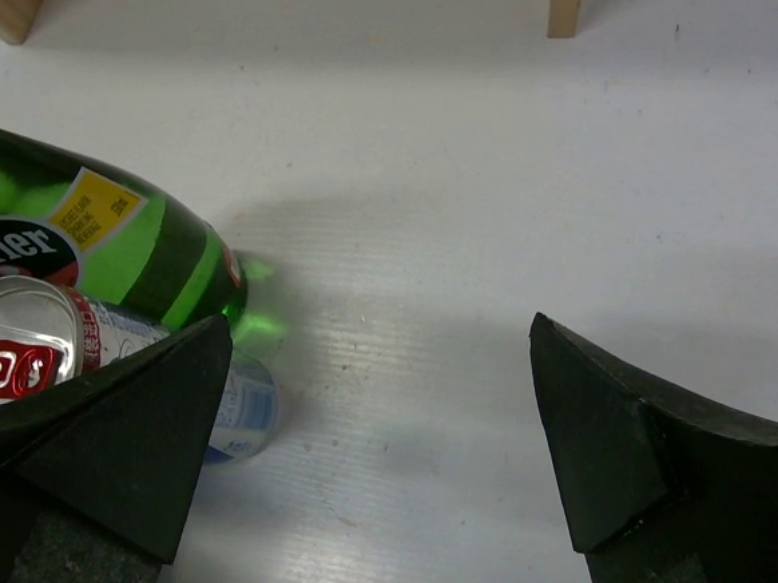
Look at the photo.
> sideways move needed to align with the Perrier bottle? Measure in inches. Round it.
4 inches to the left
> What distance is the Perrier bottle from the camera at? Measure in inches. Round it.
Roughly 6 inches
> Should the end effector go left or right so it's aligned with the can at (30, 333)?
Left
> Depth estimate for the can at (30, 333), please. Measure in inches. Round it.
Roughly 6 inches
